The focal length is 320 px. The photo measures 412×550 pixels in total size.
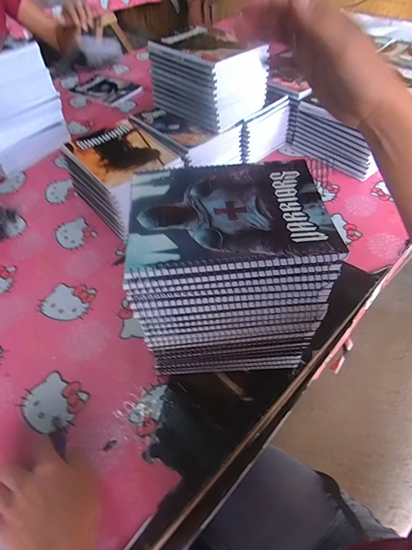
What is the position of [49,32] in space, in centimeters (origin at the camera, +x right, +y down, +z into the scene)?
(-52.3, -81.2, 107.5)

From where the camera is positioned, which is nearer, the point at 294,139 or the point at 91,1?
the point at 294,139

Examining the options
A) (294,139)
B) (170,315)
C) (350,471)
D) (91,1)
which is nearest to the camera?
(170,315)

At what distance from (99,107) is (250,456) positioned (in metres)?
1.017

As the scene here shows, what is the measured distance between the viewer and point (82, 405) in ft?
1.440

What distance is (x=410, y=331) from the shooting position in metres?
1.534

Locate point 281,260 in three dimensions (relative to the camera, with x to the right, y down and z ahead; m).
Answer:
(0.066, -0.013, 0.280)

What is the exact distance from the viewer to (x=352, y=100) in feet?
0.930

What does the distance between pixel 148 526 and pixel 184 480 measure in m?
0.058

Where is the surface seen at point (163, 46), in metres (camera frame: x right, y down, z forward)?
(-0.084, -0.454, 0.639)

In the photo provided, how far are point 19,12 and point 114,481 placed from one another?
1362 mm

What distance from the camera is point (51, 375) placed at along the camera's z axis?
18.35 inches

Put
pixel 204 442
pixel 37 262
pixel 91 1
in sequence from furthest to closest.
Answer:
1. pixel 91 1
2. pixel 37 262
3. pixel 204 442

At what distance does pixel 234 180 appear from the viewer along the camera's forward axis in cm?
35.2

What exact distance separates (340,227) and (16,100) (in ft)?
2.533

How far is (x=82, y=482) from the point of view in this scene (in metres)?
0.323

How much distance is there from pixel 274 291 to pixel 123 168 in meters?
0.412

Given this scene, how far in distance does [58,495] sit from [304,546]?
0.369 meters

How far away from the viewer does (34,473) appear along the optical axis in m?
0.325

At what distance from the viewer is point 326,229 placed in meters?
0.304

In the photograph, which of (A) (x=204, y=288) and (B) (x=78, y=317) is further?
(B) (x=78, y=317)

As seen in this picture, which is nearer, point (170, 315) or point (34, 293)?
point (170, 315)

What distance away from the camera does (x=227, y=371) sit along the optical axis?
450 mm
